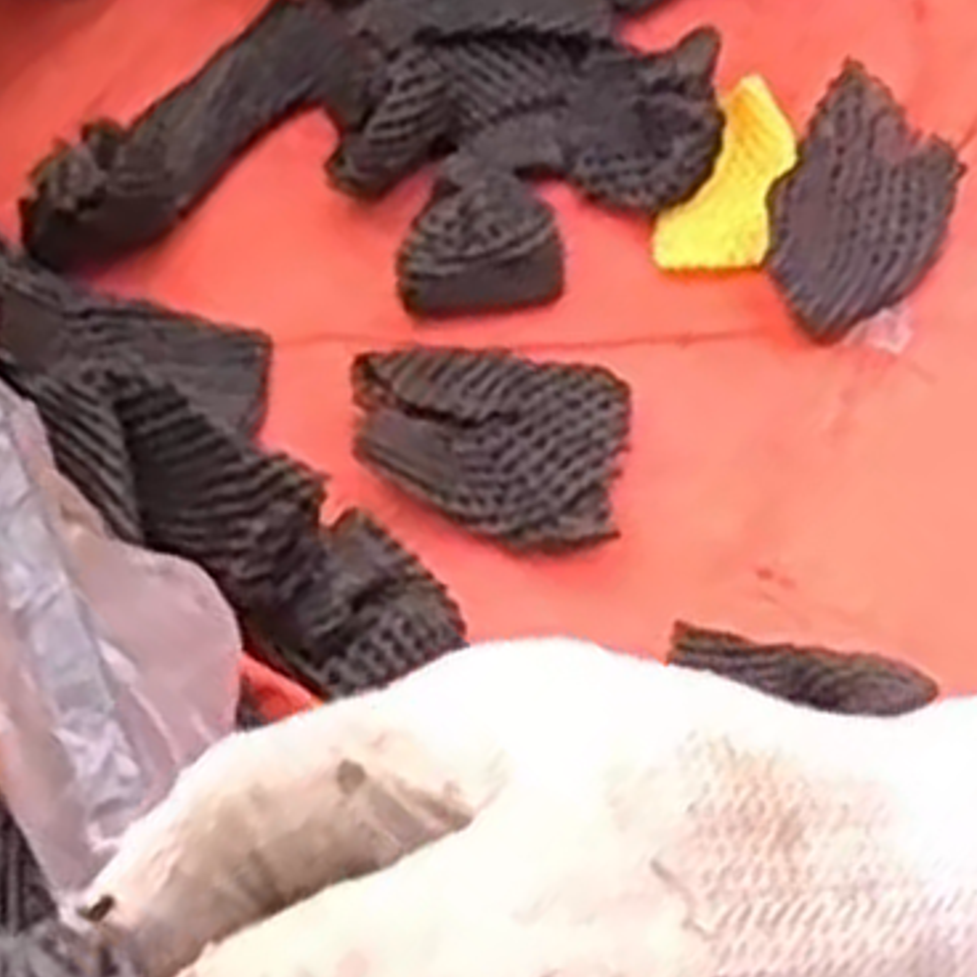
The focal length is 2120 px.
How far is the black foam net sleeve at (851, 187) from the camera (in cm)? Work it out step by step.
Endpoints: (906, 113), (800, 331)
Real span ≈ 10.4 cm
Apparent span = √((906 - 800)² + (331 - 113)²) = 242 px
Distance = focal length · real span / apparent span = 2120 · 10.4 / 242 = 91.1 cm
